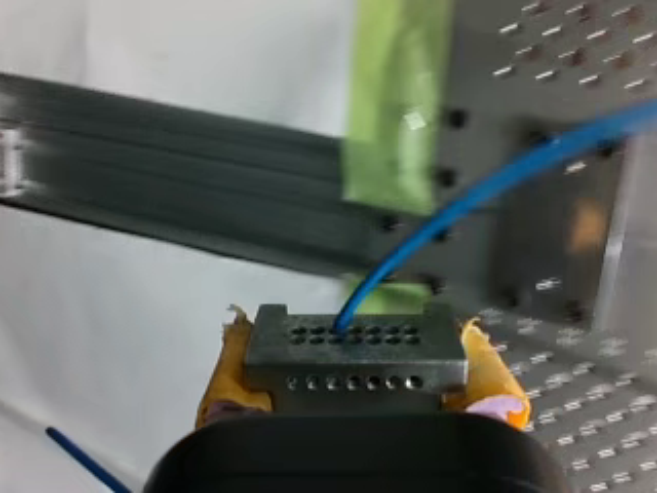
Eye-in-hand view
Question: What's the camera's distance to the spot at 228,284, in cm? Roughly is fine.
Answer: The range from the camera to the spot at 228,284 is 40 centimetres.

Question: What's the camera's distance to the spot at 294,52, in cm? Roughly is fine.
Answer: The range from the camera to the spot at 294,52 is 35 centimetres.

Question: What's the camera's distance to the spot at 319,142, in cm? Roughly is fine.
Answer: The range from the camera to the spot at 319,142 is 36 centimetres.

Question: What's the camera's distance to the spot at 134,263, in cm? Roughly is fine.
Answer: The range from the camera to the spot at 134,263 is 43 centimetres.

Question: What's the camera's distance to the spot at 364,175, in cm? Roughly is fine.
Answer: The range from the camera to the spot at 364,175 is 34 centimetres.

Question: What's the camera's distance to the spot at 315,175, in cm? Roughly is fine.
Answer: The range from the camera to the spot at 315,175 is 36 centimetres.

